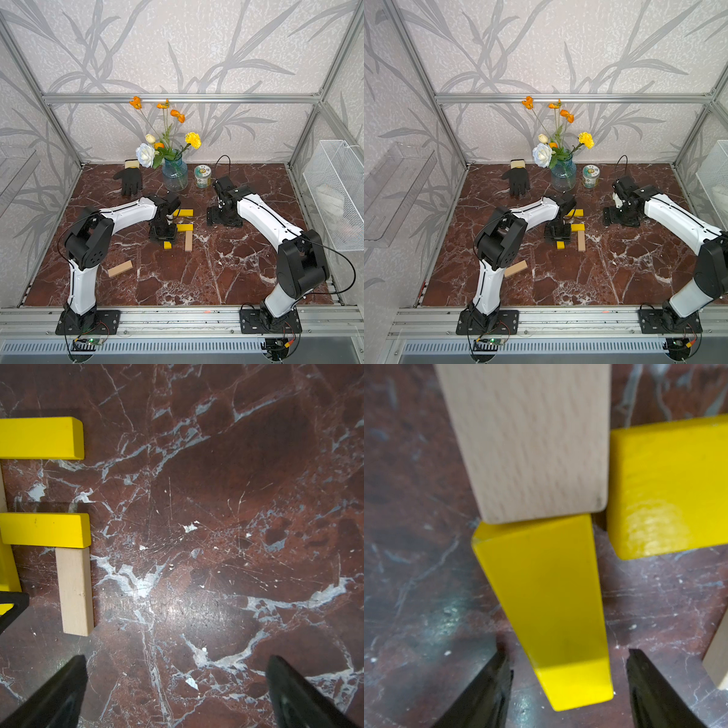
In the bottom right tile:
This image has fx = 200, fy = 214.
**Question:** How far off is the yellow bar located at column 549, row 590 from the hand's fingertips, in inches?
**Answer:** 2.1 in.

